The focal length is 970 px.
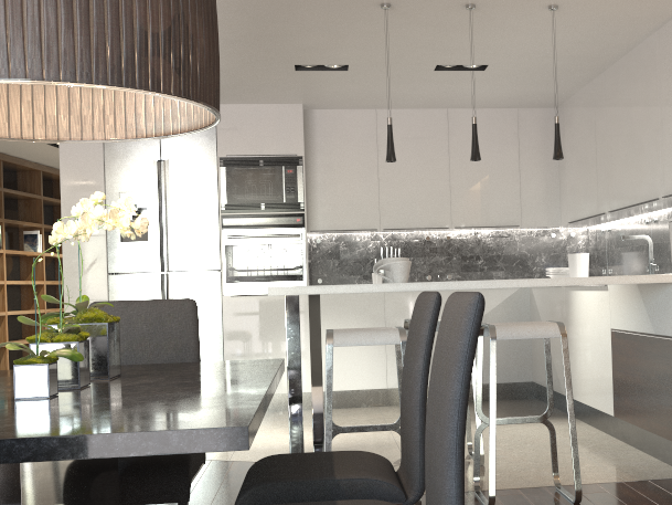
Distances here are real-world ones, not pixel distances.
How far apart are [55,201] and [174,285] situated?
4.44 meters

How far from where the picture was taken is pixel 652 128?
591 cm

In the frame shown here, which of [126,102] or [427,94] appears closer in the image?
[126,102]

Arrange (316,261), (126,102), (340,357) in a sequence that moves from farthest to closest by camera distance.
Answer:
(316,261), (340,357), (126,102)

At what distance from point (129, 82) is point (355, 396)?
6100mm

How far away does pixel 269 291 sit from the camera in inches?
180

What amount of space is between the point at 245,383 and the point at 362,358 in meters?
5.67

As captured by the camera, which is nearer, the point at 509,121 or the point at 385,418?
the point at 385,418

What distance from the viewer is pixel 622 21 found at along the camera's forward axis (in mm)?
5591

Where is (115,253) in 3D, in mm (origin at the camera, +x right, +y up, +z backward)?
(-1730, -13, -7995)

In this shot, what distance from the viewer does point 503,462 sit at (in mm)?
5223

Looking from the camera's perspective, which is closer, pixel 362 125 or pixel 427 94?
pixel 427 94

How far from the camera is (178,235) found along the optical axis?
26.2ft

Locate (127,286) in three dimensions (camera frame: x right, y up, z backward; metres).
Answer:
(-1.64, -0.28, -7.98)

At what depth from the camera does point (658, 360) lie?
4908mm

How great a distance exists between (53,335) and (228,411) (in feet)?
2.61

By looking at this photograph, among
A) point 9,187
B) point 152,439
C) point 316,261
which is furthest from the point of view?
point 9,187

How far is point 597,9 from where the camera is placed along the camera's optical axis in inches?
210

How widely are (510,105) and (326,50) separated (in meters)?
2.47

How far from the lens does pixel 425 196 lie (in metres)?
8.29

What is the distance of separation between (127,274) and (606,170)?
12.6 ft

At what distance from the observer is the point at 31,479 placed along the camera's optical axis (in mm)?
2022

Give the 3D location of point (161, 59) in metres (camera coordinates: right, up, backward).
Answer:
(-0.37, 0.42, -2.19)
